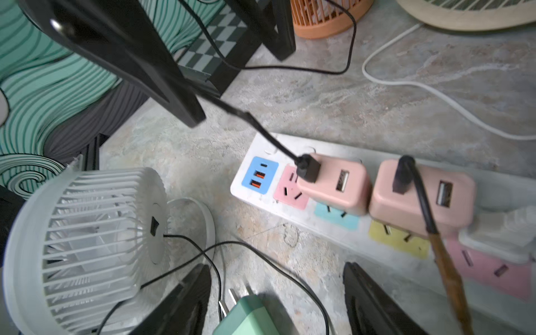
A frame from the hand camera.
* **Aim at the green adapter seen at (249, 316) image vertical direction:** down
* **Aim at the orange fan seen at (319, 17) image vertical direction:** up
* **the power strip seen at (359, 238) from gripper fingertips (metres):** 0.080
* **hand lateral shift for the small white desk fan seen at (87, 232) (metres; positive means left):** 0.143
* **distance camera to the orange fan seen at (319, 17) (metres):** 0.280
* **the small white desk fan seen at (87, 232) axial distance ahead of gripper (metres):** 0.043
